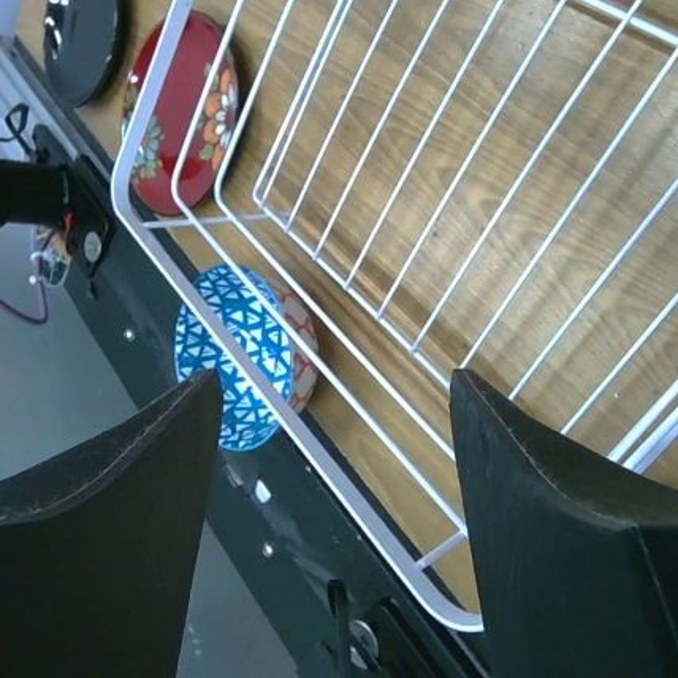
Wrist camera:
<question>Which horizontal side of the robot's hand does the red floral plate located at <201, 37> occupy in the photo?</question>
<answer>Left.</answer>
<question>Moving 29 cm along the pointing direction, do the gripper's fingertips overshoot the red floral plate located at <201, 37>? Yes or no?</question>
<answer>No.</answer>
